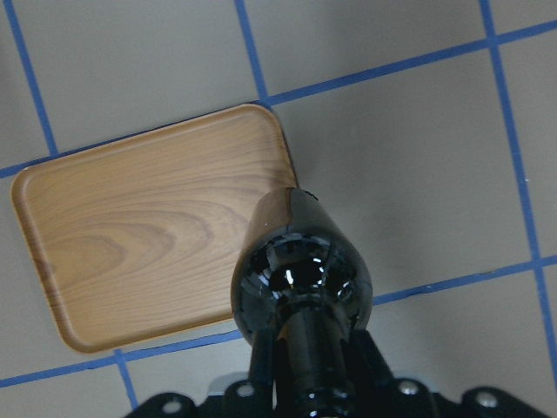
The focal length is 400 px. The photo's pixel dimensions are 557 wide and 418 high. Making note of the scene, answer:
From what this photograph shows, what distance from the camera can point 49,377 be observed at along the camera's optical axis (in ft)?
1.591

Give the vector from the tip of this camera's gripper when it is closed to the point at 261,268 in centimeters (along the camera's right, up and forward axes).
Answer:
(-2.1, 3.1, 2.2)

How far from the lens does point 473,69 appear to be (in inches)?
16.54

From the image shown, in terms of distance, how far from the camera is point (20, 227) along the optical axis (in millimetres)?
453

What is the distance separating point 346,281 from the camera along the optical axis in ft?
0.596

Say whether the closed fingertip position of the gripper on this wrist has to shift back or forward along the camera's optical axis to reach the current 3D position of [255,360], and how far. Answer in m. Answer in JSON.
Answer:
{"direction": "back", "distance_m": 0.025}

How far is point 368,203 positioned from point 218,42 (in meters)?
0.237

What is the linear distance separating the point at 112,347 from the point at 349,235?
0.300 m

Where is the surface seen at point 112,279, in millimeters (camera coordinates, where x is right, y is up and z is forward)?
(-195, -82, 463)

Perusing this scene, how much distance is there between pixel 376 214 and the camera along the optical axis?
44.3 cm

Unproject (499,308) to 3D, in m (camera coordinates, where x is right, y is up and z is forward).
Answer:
(0.244, -0.113, 0.451)

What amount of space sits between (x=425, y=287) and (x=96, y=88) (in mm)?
425

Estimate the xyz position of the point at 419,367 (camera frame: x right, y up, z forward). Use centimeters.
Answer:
(15.9, -18.4, 46.3)

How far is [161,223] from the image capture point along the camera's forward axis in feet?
1.485

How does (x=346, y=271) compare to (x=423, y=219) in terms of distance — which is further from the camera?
(x=423, y=219)

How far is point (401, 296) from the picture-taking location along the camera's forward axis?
0.454 m

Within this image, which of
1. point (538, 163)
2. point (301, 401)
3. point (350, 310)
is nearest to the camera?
point (301, 401)

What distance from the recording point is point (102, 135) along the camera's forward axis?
44.5 centimetres

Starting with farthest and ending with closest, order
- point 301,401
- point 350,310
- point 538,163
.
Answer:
point 538,163
point 350,310
point 301,401

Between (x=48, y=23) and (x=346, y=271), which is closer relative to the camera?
(x=346, y=271)

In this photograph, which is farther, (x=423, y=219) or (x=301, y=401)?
(x=423, y=219)

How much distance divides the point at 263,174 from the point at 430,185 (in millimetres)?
182

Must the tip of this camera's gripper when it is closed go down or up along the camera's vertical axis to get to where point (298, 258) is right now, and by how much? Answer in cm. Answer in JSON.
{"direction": "up", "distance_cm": 3.6}

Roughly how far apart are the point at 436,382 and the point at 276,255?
381 mm

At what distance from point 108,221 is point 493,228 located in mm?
429

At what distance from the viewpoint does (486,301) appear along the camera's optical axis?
1.478 ft

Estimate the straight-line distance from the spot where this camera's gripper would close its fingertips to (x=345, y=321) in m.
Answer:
0.020
